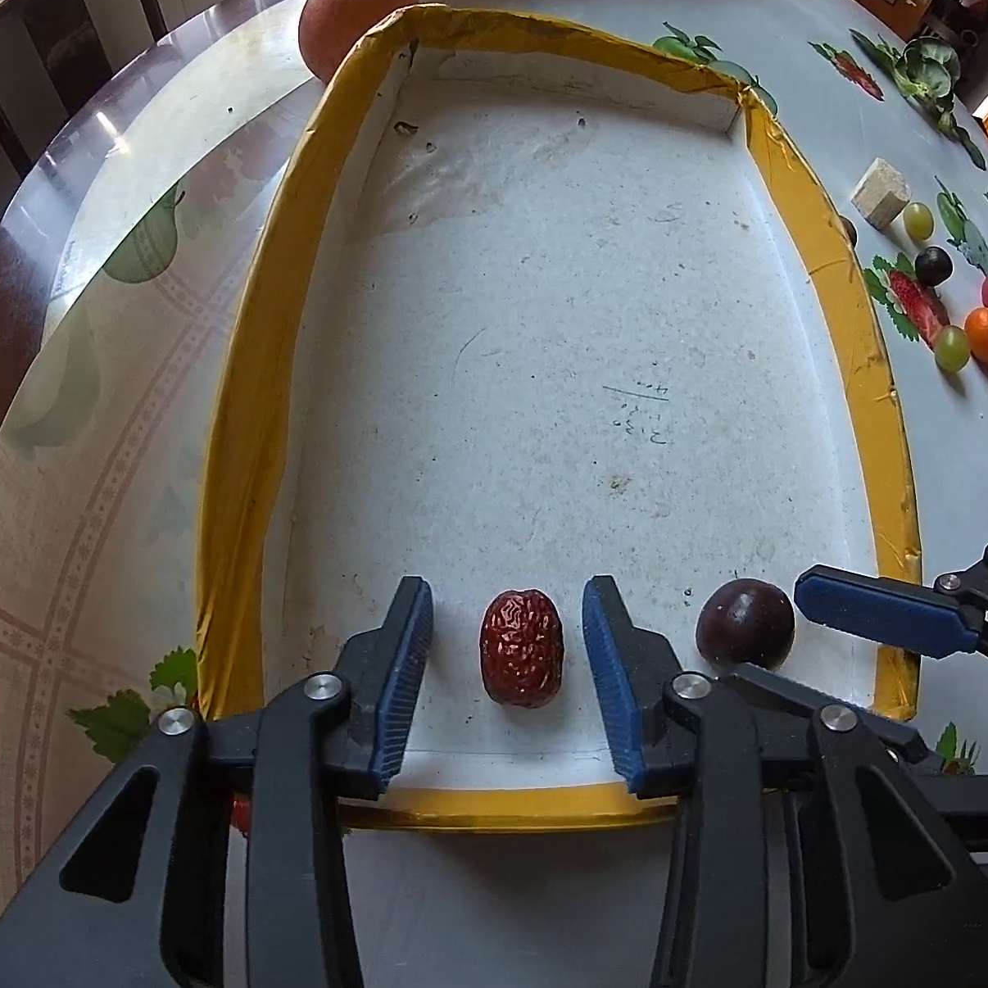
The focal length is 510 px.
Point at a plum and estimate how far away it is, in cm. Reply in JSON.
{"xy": [745, 624], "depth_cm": 11.5}
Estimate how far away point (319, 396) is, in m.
0.142
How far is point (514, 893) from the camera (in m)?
0.110
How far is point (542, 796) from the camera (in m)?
0.084
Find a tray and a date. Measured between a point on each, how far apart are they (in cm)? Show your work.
Tray: pixel (269, 381), depth ~ 11.1 cm
Date: pixel (522, 646), depth ~ 11.1 cm
Difference in the image plane ~ 8.7 cm
Depth difference = 11.1 - 11.1 = 0.0 cm
Straight-line distance = sqrt(difference in the image plane**2 + depth difference**2) = sqrt(8.7**2 + 0.0**2) = 8.7 cm
